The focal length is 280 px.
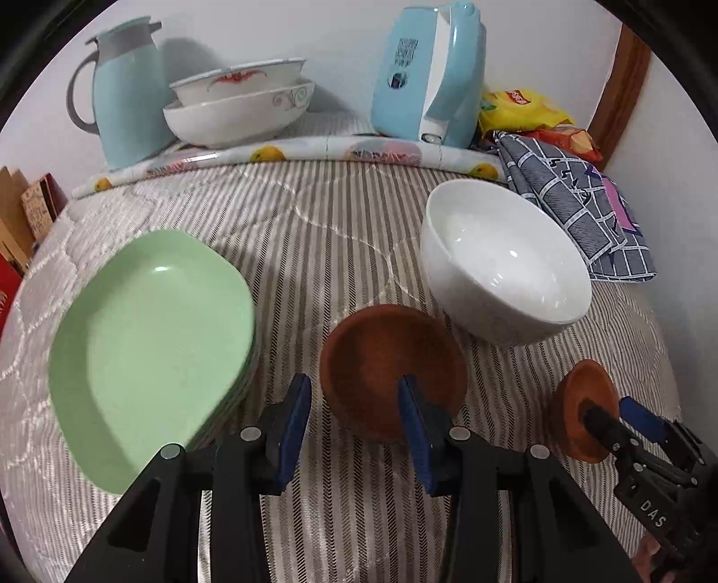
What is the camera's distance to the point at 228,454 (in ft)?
0.216

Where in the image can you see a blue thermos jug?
(124, 85)

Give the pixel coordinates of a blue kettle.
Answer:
(431,72)

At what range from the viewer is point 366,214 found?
0.223 meters

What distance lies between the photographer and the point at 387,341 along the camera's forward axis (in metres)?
0.146

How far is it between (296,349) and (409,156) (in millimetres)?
231

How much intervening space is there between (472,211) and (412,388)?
14.5cm

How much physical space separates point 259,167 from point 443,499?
0.325 metres

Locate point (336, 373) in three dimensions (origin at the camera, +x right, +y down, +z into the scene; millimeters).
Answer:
(-9, 29, 128)

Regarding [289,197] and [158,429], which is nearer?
[158,429]

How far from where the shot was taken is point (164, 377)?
0.129m

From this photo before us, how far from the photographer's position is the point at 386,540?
4.15 inches

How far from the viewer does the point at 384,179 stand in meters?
0.256

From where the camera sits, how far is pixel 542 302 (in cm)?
16.0

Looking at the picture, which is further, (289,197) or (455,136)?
(455,136)

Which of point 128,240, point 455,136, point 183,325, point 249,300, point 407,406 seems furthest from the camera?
point 455,136

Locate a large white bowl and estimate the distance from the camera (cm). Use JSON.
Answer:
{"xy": [503, 269], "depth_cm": 18.8}

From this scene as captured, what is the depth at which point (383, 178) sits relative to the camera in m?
0.256

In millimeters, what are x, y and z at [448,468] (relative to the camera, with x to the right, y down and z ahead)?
(26, 43, 64)

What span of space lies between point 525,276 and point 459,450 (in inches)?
6.35
